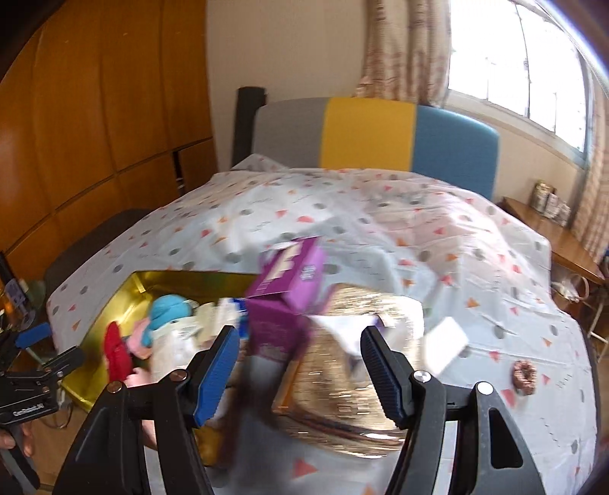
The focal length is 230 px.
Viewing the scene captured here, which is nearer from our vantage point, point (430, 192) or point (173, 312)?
point (173, 312)

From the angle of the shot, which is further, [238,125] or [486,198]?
[238,125]

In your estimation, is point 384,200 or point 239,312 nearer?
point 239,312

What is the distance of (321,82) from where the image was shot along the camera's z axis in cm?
93.7

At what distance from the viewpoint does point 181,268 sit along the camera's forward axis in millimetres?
449

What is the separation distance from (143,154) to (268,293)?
4.078 ft

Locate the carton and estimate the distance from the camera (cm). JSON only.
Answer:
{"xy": [286, 297], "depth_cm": 21.4}

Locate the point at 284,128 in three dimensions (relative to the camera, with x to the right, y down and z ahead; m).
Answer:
(-0.071, -0.636, 0.946)

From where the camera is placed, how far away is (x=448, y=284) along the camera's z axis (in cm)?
35.3

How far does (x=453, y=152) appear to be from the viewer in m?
0.679

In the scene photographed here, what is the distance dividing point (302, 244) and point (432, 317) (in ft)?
0.770

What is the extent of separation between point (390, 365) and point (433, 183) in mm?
801

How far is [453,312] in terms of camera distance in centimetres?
32.9

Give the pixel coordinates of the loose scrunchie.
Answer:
(525,377)

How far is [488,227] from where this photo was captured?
474 mm

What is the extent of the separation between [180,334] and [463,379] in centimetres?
39.0

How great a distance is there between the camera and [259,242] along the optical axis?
50.3 cm

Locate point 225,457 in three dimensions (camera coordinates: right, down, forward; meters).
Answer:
(-0.082, 0.212, 0.185)

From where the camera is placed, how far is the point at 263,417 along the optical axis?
0.229 meters
